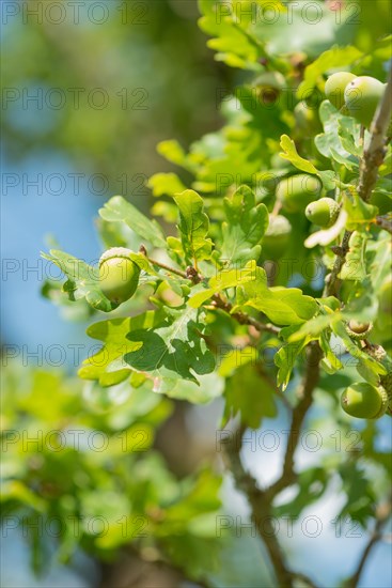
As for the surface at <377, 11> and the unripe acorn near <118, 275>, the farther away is the surface at <377, 11>.
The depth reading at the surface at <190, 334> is 47.4 cm.
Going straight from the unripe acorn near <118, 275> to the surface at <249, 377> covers 14.1 cm.
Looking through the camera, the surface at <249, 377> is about 58.2 cm away.
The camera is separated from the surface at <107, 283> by 46.2 cm.
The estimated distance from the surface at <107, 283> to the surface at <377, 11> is 18.8 cm.
